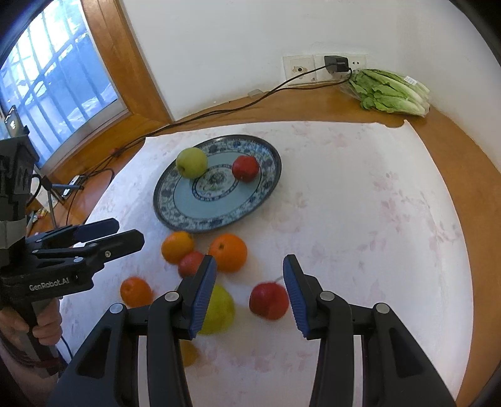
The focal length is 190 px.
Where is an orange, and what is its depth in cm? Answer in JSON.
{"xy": [228, 249], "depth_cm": 16.1}
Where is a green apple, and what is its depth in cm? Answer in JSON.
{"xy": [192, 161], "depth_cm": 23.9}
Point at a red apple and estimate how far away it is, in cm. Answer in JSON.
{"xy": [268, 301], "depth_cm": 12.8}
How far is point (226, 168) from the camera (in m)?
0.264
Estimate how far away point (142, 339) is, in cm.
14.6
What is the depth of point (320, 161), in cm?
23.9
